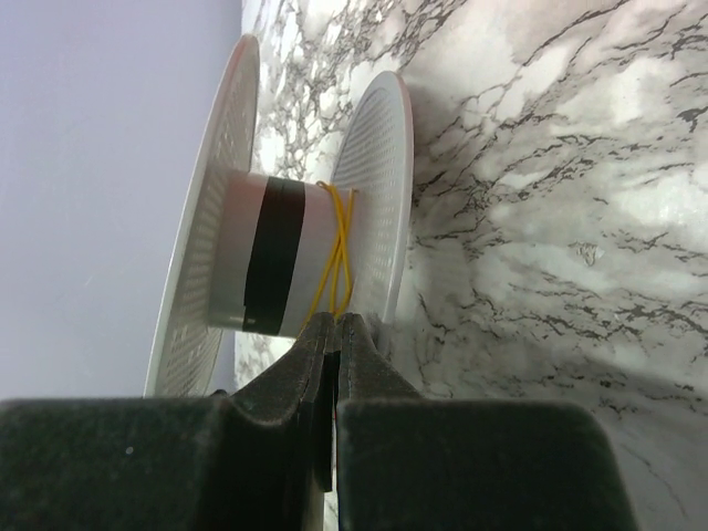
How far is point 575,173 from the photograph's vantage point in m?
0.134

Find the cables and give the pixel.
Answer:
(335, 249)

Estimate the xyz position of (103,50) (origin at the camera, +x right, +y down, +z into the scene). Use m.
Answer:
(-0.368, -0.316, 0.623)

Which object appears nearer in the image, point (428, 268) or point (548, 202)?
point (548, 202)

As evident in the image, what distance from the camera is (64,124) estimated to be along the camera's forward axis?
0.615 metres

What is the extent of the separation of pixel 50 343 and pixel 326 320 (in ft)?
2.228

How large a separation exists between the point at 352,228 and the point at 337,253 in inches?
0.55

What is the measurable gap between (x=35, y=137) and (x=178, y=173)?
190 mm

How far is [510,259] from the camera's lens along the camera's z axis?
158 mm

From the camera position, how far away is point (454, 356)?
0.189 metres

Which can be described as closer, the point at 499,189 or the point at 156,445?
the point at 156,445

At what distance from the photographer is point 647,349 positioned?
0.114 meters

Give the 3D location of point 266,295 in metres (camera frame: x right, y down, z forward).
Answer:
(-0.041, 0.013, 0.196)

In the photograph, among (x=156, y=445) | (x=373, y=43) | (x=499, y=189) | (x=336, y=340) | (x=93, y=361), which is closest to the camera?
(x=156, y=445)

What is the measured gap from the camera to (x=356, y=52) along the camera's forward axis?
278 mm

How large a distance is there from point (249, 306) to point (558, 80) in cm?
14.9

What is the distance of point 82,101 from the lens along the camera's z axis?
0.620 metres

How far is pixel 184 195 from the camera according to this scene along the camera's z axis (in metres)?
0.686
